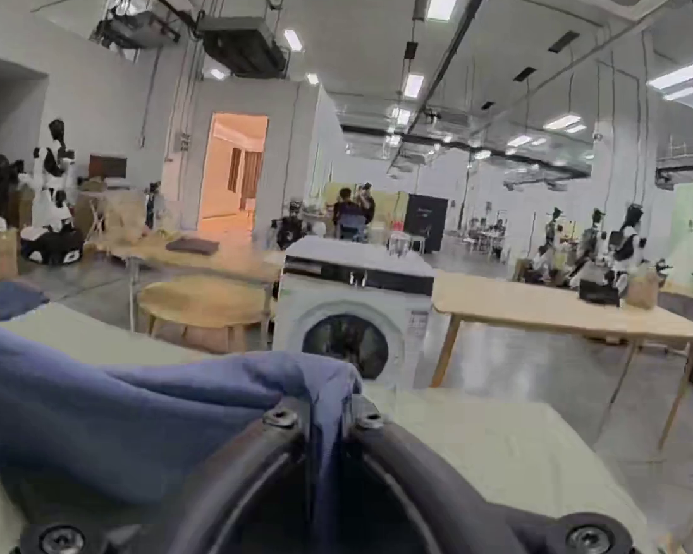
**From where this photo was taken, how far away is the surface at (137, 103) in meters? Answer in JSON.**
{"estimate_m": 5.05}

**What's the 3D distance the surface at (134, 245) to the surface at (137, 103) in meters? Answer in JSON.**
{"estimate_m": 5.28}

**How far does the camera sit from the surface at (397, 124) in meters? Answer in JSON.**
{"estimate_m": 8.01}

